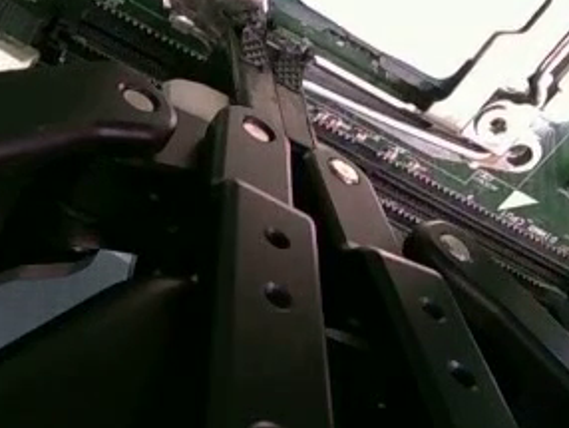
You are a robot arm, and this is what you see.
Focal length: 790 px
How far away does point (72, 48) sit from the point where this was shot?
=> 0.149m
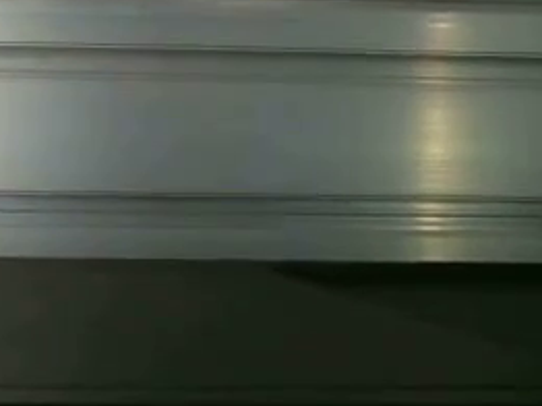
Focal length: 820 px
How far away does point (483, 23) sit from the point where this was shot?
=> 0.245m
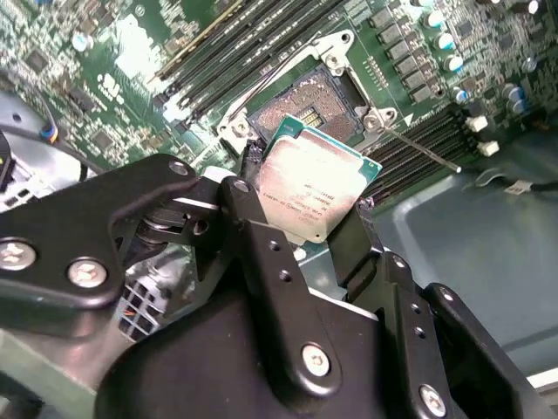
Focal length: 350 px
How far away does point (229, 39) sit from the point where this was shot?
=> 0.201m
